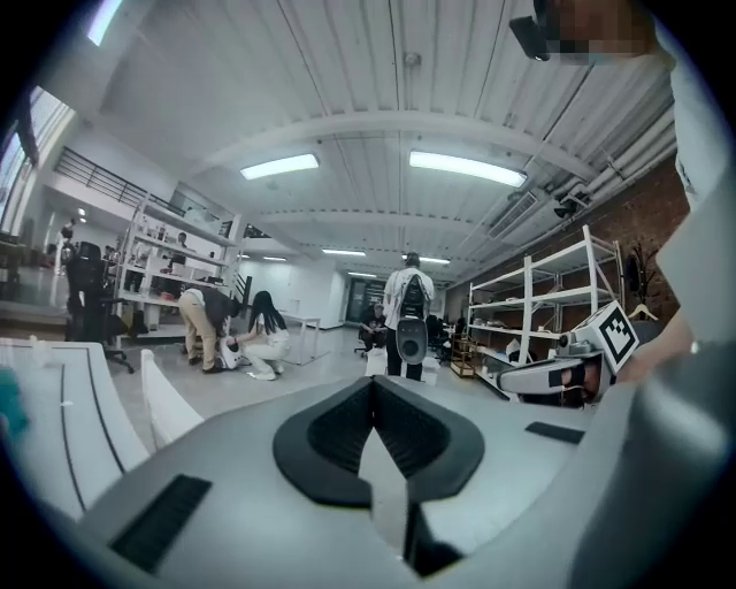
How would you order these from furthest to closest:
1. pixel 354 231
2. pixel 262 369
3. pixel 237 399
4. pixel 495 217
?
pixel 354 231
pixel 495 217
pixel 262 369
pixel 237 399

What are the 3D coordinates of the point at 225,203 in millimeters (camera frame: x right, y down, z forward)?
(-2956, -1824, 2714)

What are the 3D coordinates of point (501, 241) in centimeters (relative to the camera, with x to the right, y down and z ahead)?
(241.4, -93.1, 266.2)

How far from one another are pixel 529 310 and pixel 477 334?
2.301 m

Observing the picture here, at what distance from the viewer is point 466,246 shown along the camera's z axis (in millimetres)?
3882

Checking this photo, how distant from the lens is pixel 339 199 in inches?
114.82

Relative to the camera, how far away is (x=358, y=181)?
7.817 feet

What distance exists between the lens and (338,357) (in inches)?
133.51

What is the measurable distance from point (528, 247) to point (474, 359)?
2.471m

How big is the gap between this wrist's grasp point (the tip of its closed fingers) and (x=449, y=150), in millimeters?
2386

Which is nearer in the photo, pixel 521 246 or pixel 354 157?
pixel 354 157

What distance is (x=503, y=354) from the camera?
233.2 cm

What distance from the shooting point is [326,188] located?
2.613m

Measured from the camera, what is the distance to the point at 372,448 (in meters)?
1.060

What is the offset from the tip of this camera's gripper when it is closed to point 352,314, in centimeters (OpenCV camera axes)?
(-57.6, 68.5, 541.0)

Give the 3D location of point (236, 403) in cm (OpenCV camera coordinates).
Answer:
(-122.8, 102.7, 119.1)

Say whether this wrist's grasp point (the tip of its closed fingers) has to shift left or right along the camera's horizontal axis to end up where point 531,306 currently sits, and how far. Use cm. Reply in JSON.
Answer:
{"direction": "right", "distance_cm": 206.6}

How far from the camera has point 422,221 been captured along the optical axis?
10.178 feet

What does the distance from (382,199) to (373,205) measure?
0.252 metres

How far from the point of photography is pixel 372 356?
2349 mm

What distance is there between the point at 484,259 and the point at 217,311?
5.859 m

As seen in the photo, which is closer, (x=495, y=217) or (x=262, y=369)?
(x=262, y=369)

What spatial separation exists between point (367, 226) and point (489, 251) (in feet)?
10.312

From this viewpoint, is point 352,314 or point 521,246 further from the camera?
point 352,314

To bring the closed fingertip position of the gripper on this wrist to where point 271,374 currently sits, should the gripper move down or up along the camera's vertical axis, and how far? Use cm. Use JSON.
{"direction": "down", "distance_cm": 96.7}

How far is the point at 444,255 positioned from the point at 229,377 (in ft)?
17.735

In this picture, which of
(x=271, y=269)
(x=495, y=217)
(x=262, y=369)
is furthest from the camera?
(x=271, y=269)
